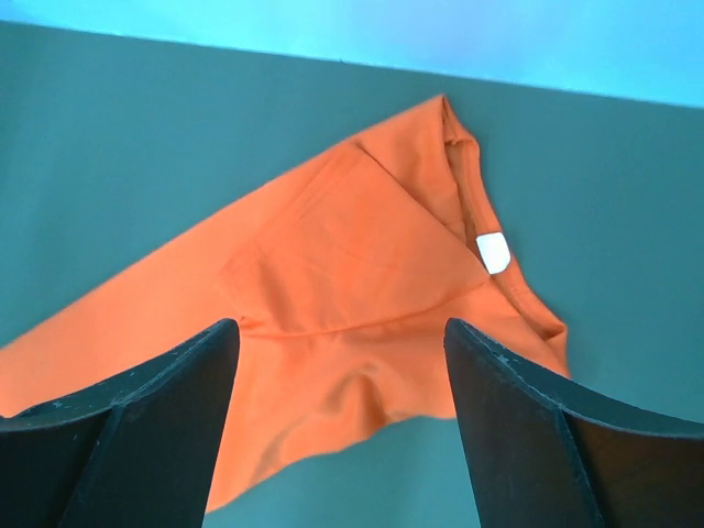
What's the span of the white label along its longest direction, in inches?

1.1 in

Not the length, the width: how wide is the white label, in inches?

0.7 in

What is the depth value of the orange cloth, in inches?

12.4 in

